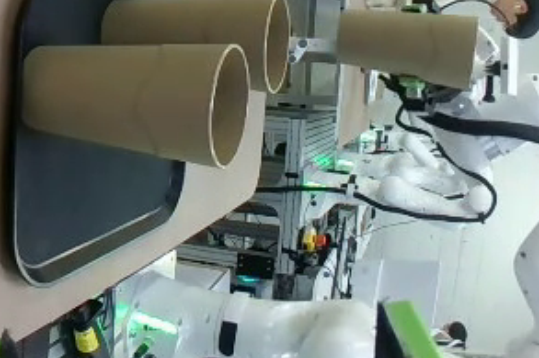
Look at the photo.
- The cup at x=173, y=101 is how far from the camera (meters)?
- 0.427 m
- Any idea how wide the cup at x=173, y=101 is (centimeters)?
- 7.2 cm
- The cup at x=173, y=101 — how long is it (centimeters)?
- 16.8 cm
